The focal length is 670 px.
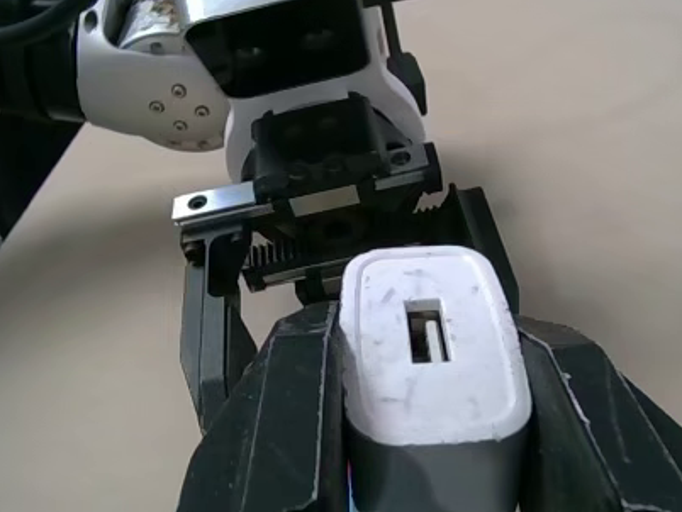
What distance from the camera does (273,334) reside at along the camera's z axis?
8.6 cm

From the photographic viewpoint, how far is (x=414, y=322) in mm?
91

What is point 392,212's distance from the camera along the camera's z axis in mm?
187

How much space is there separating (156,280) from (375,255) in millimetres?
194

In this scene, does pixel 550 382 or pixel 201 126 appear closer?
pixel 550 382

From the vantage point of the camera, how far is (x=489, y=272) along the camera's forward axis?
0.094 meters

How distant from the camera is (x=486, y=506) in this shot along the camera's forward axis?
0.078 meters

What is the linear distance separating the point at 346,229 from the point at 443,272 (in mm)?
97

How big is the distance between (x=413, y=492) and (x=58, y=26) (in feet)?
0.512

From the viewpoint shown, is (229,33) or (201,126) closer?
(229,33)

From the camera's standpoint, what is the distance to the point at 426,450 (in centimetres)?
7.3

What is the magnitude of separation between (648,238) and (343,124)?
0.122 m

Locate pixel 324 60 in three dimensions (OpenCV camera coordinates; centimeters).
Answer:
(-0.4, -4.8, 16.7)

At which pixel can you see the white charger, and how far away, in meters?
(431, 387), 0.079 meters

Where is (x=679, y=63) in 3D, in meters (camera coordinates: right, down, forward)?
(0.174, -0.099, 0.339)

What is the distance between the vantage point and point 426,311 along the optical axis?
90mm

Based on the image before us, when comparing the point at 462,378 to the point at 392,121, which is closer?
the point at 462,378

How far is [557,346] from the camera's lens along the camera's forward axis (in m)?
0.080
